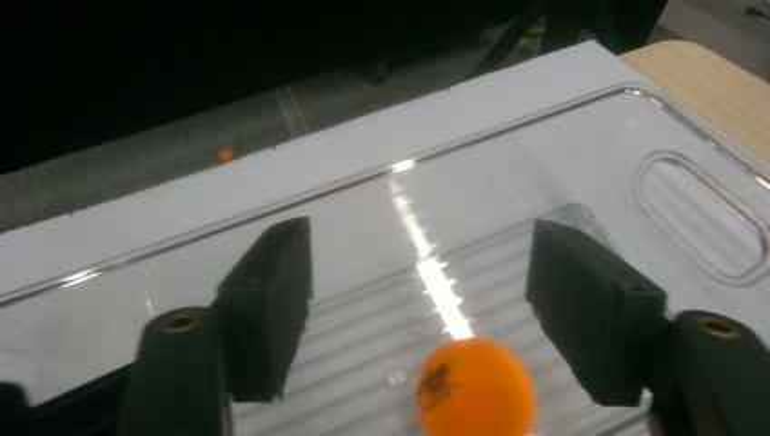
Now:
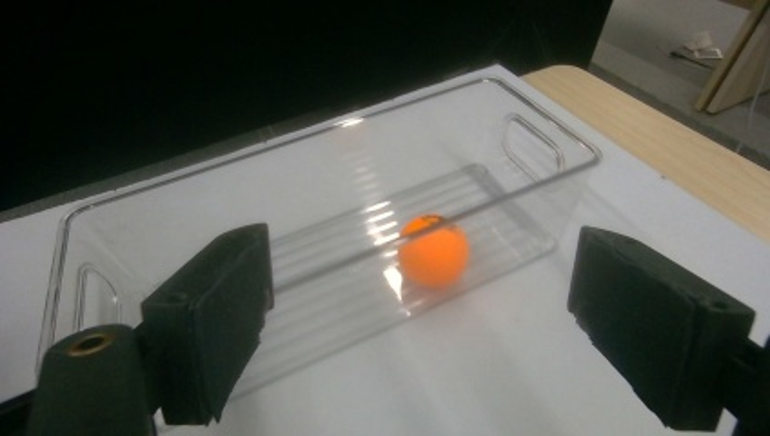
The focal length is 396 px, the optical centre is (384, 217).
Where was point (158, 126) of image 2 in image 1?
[164, 84]
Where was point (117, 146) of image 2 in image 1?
[120, 105]
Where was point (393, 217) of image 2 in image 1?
[451, 288]
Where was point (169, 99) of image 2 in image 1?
[175, 54]
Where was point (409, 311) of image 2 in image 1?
out of view
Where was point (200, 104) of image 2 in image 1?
[209, 61]
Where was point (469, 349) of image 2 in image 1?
out of view
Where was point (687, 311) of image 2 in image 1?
on the gripper
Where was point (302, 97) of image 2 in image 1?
[322, 54]
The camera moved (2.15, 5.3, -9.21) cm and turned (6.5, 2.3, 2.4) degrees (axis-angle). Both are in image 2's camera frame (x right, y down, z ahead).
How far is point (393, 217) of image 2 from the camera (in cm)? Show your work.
Match in image 1: (451, 288)
Lens distortion: small
Corrected for the turn = (451, 288) rotated by (-6.5, -2.3, -2.4) degrees = (440, 332)
Disparity in y = 332 - 217 = 115 px
Pixels from centre = 332 - 217 = 115 px
Depth = (focal length * move down - pixels from centre * move ahead) / disparity = (396 * 5.3 - 115 * (-9.21)) / 115 = (2098.8 - (-1059.15)) / 115 = 3157.95 / 115 = 27.5 cm
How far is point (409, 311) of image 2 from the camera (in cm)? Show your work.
Match in image 1: out of view, so can't triangulate
Estimated depth: about 22.6 cm
